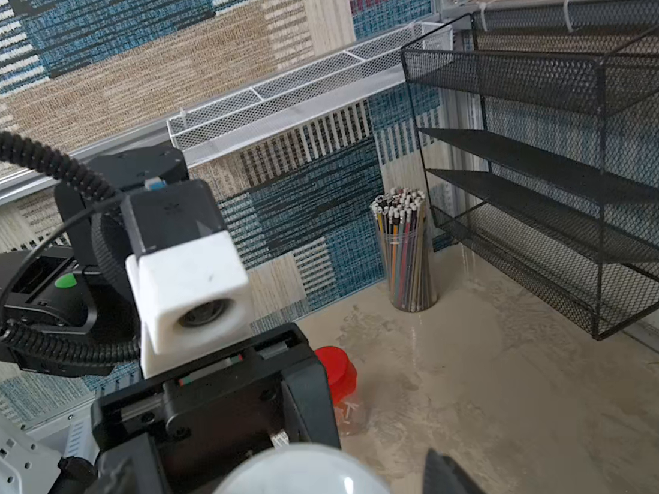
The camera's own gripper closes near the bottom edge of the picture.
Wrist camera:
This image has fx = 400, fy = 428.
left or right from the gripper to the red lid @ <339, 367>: Right
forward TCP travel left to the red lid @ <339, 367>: 13.4 inches
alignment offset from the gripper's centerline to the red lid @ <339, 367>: Right: 2.7 inches / down: 10.3 inches
